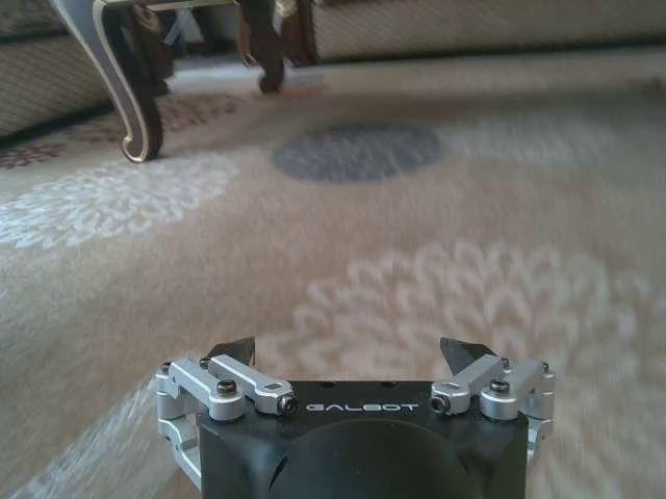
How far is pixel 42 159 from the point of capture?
40.95 inches

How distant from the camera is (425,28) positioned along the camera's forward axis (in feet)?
5.440

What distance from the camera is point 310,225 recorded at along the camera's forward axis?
1.948 feet

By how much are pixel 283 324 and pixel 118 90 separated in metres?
0.717

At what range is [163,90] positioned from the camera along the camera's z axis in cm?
164.1

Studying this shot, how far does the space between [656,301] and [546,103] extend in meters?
0.787

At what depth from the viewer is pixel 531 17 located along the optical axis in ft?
5.036

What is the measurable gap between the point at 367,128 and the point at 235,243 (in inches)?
21.72

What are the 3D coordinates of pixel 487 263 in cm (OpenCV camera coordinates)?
(18.5, 1.3, 47.0)

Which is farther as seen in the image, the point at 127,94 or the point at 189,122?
the point at 189,122

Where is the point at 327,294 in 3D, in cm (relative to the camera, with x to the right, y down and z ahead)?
(0.0, 4.7, 45.3)

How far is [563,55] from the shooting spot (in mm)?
1534

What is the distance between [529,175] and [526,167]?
0.031 m

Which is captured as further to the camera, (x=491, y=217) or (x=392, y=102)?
(x=392, y=102)

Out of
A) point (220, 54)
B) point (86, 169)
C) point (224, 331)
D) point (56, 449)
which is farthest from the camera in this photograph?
point (220, 54)

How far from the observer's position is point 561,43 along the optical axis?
1568 millimetres

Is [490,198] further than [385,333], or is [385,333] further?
[490,198]

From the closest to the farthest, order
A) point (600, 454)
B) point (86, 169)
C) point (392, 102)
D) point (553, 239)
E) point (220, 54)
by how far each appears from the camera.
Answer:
point (600, 454) → point (553, 239) → point (86, 169) → point (392, 102) → point (220, 54)

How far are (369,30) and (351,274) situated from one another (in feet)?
5.204

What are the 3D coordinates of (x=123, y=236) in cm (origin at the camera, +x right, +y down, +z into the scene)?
(-31.5, -2.4, 62.4)

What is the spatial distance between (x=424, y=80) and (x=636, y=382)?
1299mm

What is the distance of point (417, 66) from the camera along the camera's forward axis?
1.645 metres

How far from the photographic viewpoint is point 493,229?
53.4 cm
